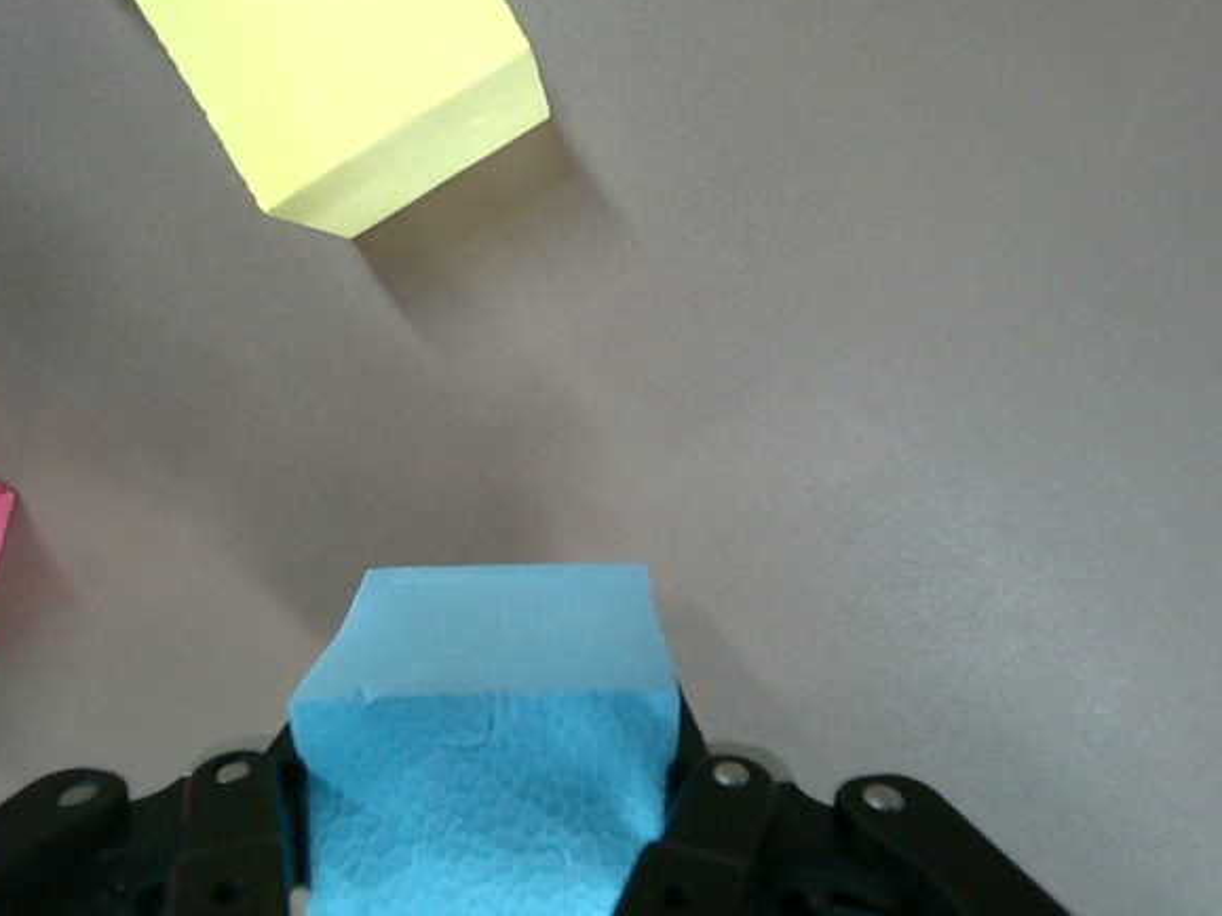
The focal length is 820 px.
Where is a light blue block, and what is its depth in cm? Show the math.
Location: (484, 720)
Endpoints: (296, 744), (676, 738)
Apparent span = sqrt((676 - 296)^2 + (744 - 738)^2) = 380 px
Physical span: about 5.6 cm
Depth = focal length * physical span / apparent span = 820 * 5.6 / 380 = 12.1 cm
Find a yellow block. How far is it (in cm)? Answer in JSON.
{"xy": [351, 51], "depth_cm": 15.4}
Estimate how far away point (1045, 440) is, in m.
0.214
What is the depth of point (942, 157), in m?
0.206
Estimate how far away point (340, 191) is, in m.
0.175
